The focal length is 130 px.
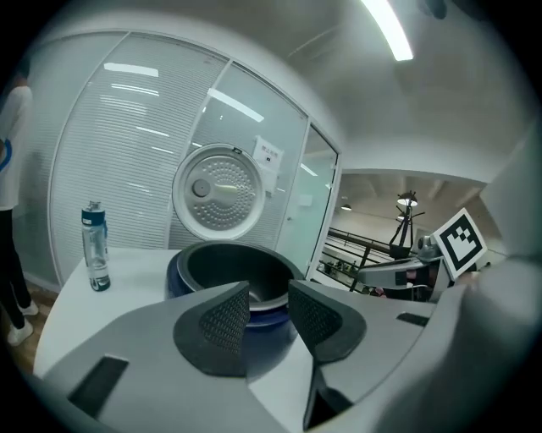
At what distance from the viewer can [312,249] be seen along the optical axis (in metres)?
2.103

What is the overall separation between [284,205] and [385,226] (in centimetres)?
513.8

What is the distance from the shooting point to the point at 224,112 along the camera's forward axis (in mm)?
834

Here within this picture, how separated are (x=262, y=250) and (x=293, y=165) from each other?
1272 mm

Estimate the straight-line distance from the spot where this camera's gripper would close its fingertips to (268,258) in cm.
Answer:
22.4

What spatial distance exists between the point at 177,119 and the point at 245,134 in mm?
551

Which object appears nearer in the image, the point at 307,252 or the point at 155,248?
the point at 155,248

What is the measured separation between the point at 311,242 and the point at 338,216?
4.088m

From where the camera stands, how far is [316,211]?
1972mm

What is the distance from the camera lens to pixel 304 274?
211.5cm

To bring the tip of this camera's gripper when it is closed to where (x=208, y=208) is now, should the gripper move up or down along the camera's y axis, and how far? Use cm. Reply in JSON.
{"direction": "up", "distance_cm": 7.8}

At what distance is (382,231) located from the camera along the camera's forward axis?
4.077 meters

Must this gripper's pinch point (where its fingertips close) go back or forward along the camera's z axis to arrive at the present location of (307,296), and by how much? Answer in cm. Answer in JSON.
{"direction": "back", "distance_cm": 2.9}

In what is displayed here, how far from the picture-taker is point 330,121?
1.599 metres

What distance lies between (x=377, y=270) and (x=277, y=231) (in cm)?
131.0

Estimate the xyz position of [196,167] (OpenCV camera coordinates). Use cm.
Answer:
(-17.6, -12.0, 27.0)

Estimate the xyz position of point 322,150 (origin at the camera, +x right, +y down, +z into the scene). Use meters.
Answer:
(0.799, -1.033, 1.734)

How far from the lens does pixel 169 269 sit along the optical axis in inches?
6.67

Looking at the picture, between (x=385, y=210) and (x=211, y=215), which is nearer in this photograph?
(x=211, y=215)

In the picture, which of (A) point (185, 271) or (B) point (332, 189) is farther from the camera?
(B) point (332, 189)

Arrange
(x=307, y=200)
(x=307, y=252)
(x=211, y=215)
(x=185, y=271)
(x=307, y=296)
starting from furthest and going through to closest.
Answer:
(x=307, y=252), (x=307, y=200), (x=211, y=215), (x=185, y=271), (x=307, y=296)

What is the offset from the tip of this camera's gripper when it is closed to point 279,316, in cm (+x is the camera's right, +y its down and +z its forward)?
(0.5, 7.3, 2.9)

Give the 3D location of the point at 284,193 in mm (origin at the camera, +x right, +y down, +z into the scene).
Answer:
(169, -272, 1391)

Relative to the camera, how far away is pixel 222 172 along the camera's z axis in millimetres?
321

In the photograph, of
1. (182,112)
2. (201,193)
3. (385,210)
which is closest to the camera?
(201,193)

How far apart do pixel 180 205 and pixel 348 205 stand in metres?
6.005

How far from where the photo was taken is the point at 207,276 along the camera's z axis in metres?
0.288
